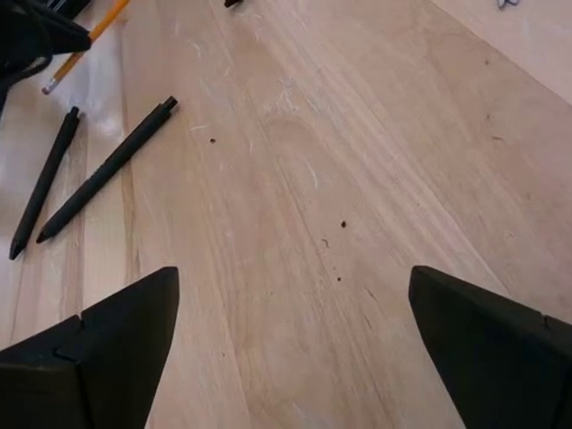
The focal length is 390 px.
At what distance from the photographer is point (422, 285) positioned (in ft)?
0.34

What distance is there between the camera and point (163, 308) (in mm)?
90

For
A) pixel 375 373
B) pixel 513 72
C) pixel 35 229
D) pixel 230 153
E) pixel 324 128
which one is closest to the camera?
pixel 375 373

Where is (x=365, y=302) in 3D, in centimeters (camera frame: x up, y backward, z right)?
(-3.0, -13.3, 2.6)

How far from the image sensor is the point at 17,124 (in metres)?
0.43

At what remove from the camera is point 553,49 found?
0.14 metres

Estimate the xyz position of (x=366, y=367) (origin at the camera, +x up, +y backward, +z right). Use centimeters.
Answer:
(-4.9, -12.4, 2.5)

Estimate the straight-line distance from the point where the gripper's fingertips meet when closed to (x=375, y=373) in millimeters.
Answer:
42

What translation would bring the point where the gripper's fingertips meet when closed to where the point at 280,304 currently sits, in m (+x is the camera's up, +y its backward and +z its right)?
(-0.015, -0.040, -0.004)

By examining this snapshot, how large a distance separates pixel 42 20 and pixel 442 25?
0.30m

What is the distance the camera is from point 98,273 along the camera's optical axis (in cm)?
21.8

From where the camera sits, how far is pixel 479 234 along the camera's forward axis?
125mm

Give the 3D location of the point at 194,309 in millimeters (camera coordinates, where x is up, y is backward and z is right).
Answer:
(-42, -170, -41)

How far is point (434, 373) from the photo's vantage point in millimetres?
114

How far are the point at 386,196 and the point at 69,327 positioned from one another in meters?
0.11

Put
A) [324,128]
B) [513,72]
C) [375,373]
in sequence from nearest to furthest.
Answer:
[375,373] < [513,72] < [324,128]

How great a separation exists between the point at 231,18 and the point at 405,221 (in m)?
0.20

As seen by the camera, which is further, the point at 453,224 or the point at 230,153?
the point at 230,153

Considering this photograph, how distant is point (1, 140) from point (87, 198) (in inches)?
11.09

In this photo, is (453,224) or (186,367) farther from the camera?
(186,367)

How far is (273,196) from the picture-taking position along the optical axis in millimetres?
175

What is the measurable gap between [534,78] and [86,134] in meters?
0.31

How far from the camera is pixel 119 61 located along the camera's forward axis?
0.34m

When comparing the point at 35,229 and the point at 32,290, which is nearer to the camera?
the point at 32,290

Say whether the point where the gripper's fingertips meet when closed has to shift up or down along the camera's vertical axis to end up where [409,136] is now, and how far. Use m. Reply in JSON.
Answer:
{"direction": "up", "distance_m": 0.049}

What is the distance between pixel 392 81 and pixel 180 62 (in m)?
0.17

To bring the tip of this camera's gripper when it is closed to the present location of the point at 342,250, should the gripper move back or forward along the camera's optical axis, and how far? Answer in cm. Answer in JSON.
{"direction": "forward", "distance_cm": 3.7}
